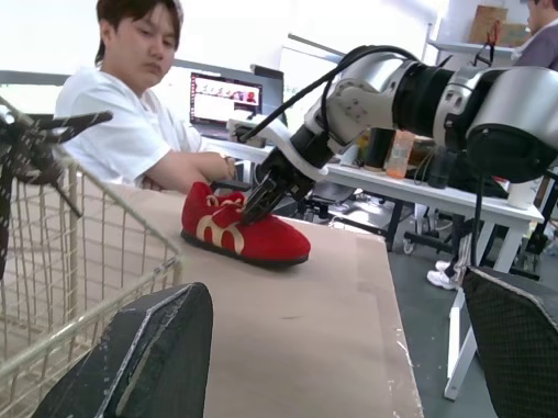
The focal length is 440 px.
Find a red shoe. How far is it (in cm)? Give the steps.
Pixel: (267, 241)
Opposite edges: (183, 208), (309, 249)
Size in the image = √((309 − 183)² + (249 − 208)²) = 133 px
Real size ≈ 15.6 cm
Distance from the camera = focal length × real size ÷ size in the image = 440 × 15.6 ÷ 133 = 51.6 cm
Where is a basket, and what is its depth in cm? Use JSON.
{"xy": [75, 269], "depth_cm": 27.4}
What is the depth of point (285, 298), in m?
0.439
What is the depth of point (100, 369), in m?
0.062
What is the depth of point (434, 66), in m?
0.369
